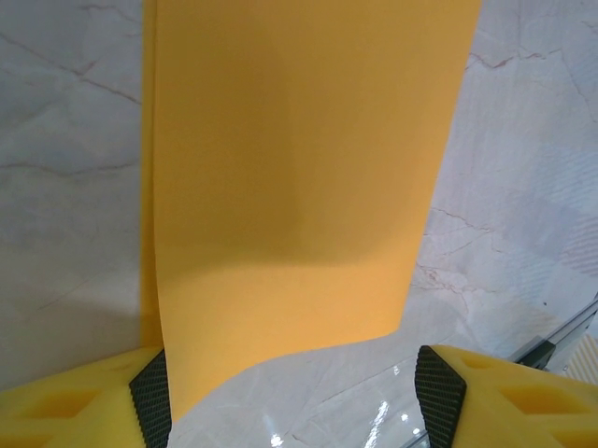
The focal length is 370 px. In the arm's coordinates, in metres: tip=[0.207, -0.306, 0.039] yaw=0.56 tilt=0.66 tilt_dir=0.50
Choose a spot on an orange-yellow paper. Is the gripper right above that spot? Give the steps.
Orange-yellow paper: at (297, 116)
Going straight down, the gripper lands at: (249, 316)
Offset right in the picture ~ 0.017 m
Offset up in the picture ~ 0.057 m
Picture right, in the arm's axes = (cos(yaw), sin(yaw)) = (cos(0.56), sin(0.56)) = (0.847, 0.531)
Picture up, in the arm's axes = (-sin(yaw), cos(yaw)) = (-0.531, 0.847)
Move = offset right * picture right + offset up * picture up = 0.017 * (0.847, 0.531) + 0.057 * (-0.531, 0.847) = (-0.016, 0.057) m
Target = tip + move = (0.207, -0.306) + (-0.016, 0.057) = (0.191, -0.249) m
Length of the move = sqrt((-0.016)**2 + 0.057**2) = 0.059 m
Lined up (within 0.02 m)? 0.059 >= 0.02, so no
